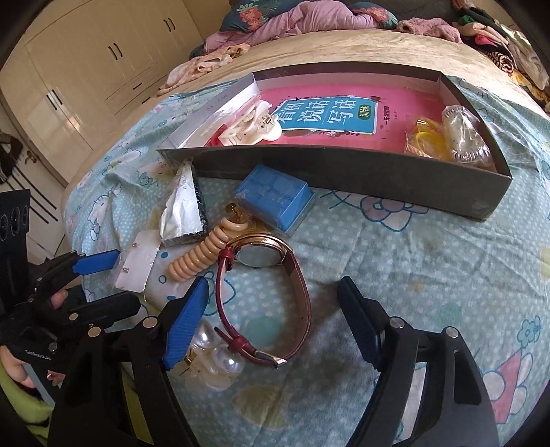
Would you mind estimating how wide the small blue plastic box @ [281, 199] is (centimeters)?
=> approximately 3.2 centimeters
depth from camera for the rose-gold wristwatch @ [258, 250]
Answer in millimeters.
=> approximately 126 millimeters
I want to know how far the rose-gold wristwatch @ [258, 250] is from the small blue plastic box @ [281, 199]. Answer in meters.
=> approximately 0.033 meters
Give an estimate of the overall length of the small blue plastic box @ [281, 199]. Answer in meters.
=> approximately 0.046 meters
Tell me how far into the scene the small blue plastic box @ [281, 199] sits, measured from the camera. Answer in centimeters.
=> approximately 12.1 centimeters
